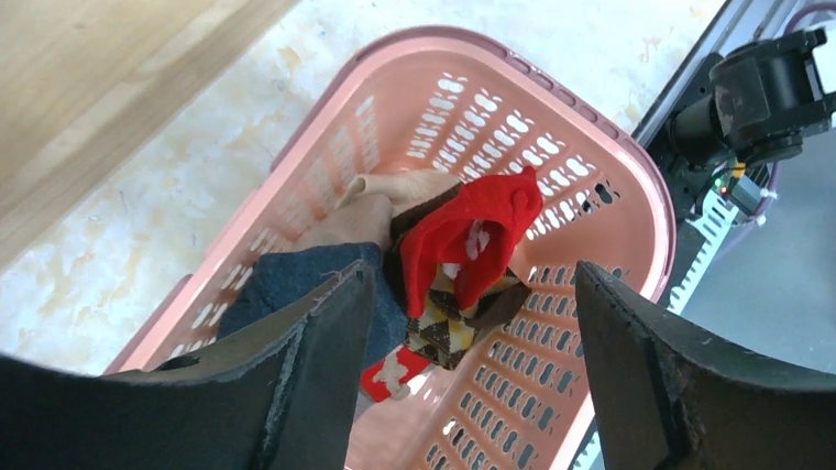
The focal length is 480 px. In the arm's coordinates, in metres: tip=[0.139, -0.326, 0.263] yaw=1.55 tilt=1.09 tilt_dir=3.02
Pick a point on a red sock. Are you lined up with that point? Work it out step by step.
Red sock: pixel (506, 209)
Going straight down, the gripper lands at: (425, 292)
Gap right in the picture ≈ 0.037 m
Gap up in the picture ≈ 0.043 m
Picture right, in the arm's axes = (cos(yaw), sin(yaw)) = (cos(1.55), sin(1.55)) = (0.021, 1.000)
Picture up, in the arm's axes = (-sin(yaw), cos(yaw)) = (-1.000, 0.021)
Move = gap right × picture right + gap up × picture up = 0.037 × (0.021, 1.000) + 0.043 × (-1.000, 0.021) = (-0.042, 0.038) m
New position = tip + move = (0.139, -0.326) + (-0.042, 0.038) = (0.097, -0.288) m
Length of the move = √((-0.042)² + 0.038²) = 0.057 m
Lined up (within 0.02 m)? 0.057 ≥ 0.02, so no
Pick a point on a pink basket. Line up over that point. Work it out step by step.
Pink basket: pixel (438, 102)
Going straight down, the gripper lands at: (425, 292)
Gap right in the picture ≈ 0.003 m
Gap up in the picture ≈ 0.114 m
Picture right, in the arm's axes = (cos(yaw), sin(yaw)) = (cos(1.55), sin(1.55)) = (0.021, 1.000)
Picture up, in the arm's axes = (-sin(yaw), cos(yaw)) = (-1.000, 0.021)
Move = gap right × picture right + gap up × picture up = 0.003 × (0.021, 1.000) + 0.114 × (-1.000, 0.021) = (-0.114, 0.005) m
New position = tip + move = (0.139, -0.326) + (-0.114, 0.005) = (0.025, -0.321) m
Length of the move = √((-0.114)² + 0.005²) = 0.114 m
Already lined up (within 0.02 m)? 0.114 ≥ 0.02, so no
